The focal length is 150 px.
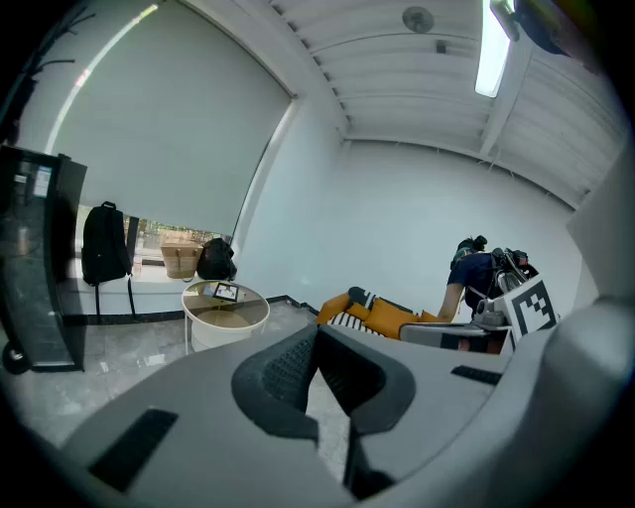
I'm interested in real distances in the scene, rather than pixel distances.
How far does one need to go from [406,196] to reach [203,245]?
250.6 cm

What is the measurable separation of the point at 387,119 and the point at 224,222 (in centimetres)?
269.2

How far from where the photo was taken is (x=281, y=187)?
1.62m

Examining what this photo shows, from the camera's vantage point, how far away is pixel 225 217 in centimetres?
142.4

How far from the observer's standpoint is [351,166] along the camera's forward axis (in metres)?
2.25

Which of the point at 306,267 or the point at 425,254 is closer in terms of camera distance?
the point at 425,254

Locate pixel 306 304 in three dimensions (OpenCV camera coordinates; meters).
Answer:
(-0.181, 0.842, 2.348)

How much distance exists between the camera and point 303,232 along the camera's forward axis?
223.4cm

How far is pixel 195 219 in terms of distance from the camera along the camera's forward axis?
1.17 meters

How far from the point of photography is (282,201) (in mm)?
1707

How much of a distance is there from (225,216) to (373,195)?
195.2 cm

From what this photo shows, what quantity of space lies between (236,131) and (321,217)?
1.64 meters

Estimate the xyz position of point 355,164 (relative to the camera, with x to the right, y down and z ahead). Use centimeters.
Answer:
(62.9, -144.5, 222.0)

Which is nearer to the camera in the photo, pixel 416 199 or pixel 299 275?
pixel 416 199

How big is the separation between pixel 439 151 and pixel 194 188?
3130 millimetres

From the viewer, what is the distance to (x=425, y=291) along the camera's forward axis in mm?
1648

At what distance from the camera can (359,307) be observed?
176.4cm

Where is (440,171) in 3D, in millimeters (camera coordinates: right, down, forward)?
(1752, -1160, 1638)

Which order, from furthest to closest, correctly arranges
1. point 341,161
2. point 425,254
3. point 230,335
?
point 341,161
point 425,254
point 230,335

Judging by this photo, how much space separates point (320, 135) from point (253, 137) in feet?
3.28

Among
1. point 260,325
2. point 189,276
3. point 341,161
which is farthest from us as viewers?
point 341,161

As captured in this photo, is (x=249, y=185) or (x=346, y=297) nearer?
(x=249, y=185)

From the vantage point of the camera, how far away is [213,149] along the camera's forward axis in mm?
1065
